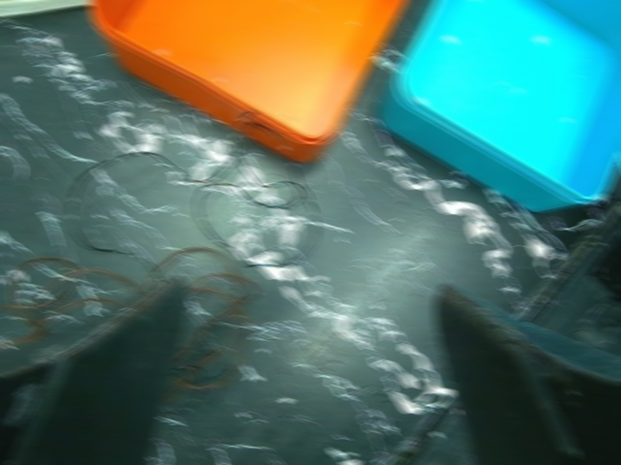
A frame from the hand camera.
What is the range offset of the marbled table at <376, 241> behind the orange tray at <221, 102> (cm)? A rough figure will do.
The extra depth of the marbled table at <376, 241> over the orange tray at <221, 102> is 5 cm.
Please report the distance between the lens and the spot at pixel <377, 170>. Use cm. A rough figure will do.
The distance from the camera to the spot at pixel <377, 170> is 35 cm.
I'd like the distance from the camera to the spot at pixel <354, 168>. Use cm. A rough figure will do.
The spot at pixel <354, 168> has a depth from the camera of 35 cm.
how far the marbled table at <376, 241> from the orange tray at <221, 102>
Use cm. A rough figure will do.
In the real scene, the marbled table at <376, 241> and the orange tray at <221, 102> are separated by 16 cm, point to point.
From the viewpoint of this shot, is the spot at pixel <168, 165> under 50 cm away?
yes
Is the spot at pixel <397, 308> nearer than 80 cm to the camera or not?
yes
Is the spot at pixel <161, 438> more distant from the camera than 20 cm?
yes
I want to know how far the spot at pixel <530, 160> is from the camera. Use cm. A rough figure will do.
The depth at the spot at pixel <530, 160> is 37 cm.
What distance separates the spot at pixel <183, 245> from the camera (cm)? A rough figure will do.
The image puts the spot at pixel <183, 245> at a depth of 32 cm.
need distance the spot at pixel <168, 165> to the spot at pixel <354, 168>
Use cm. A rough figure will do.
From the spot at pixel <168, 165> to the spot at pixel <354, 168> it is 15 cm.
